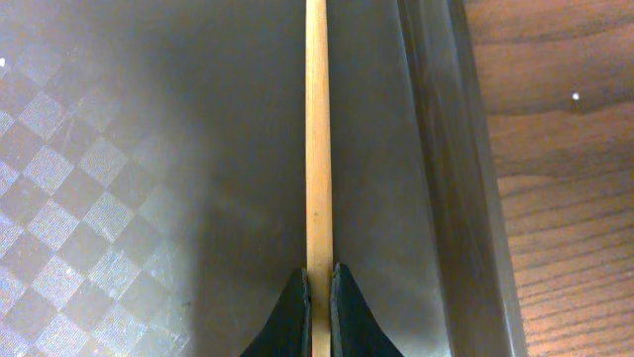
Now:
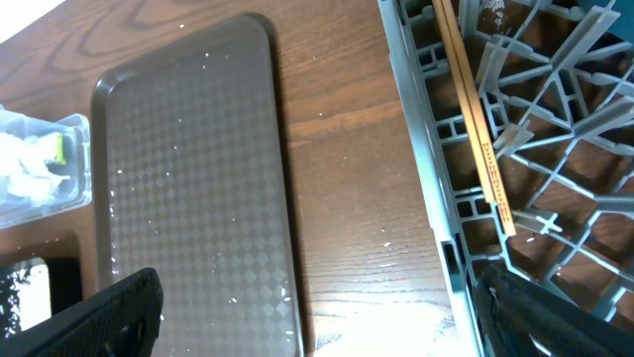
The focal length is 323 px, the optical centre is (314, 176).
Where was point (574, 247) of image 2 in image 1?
out of view
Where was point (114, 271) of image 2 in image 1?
out of view
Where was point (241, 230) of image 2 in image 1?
out of view
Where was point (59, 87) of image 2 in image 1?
out of view
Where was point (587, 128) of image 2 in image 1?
out of view
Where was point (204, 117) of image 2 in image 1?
[125, 63]
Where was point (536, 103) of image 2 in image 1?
out of view
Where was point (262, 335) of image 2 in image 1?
out of view
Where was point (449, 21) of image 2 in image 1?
out of view
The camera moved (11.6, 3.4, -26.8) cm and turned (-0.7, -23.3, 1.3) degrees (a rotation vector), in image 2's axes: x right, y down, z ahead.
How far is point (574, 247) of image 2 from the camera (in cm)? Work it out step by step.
Same point in image 1: out of view, so can't triangulate
Estimated depth ≈ 22.6 cm
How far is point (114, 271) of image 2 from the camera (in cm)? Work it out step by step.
Same point in image 1: out of view, so can't triangulate
Estimated depth ≈ 43.7 cm
